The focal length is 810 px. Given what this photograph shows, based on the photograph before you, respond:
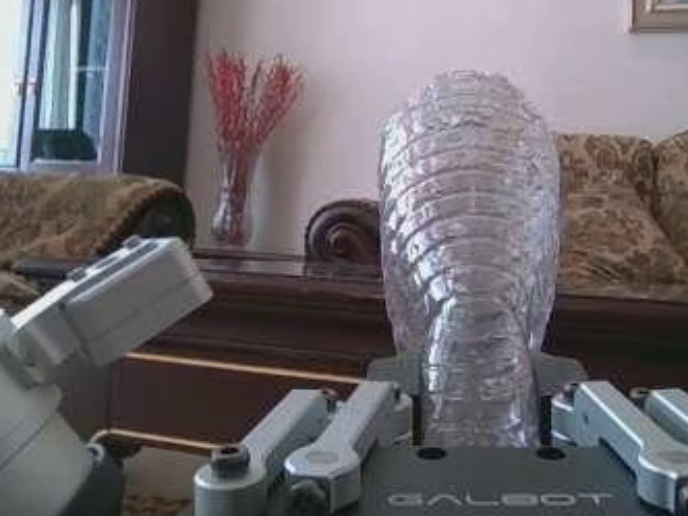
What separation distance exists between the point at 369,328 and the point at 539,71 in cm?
223.7

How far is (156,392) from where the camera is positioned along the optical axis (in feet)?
3.19

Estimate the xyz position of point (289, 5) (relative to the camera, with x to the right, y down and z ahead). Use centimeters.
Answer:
(-21.9, -102.5, 325.6)

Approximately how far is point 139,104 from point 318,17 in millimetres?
767

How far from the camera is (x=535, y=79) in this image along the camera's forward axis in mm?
2814

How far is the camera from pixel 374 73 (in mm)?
3110

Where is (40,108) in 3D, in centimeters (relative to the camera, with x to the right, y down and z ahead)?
(-118.7, -59.4, 329.5)

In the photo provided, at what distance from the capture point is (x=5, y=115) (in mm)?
3323

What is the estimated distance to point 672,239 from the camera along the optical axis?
2346 millimetres

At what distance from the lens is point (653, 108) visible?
2.69m

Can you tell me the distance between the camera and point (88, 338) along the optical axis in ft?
0.86

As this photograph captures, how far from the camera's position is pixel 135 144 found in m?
3.14

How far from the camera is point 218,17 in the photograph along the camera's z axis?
3.39m

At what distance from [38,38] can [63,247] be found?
1855 mm

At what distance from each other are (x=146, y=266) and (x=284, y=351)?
644 millimetres

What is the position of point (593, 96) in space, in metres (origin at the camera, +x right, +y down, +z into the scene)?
(0.885, -0.572, 2.770)

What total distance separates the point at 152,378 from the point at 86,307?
0.74 m
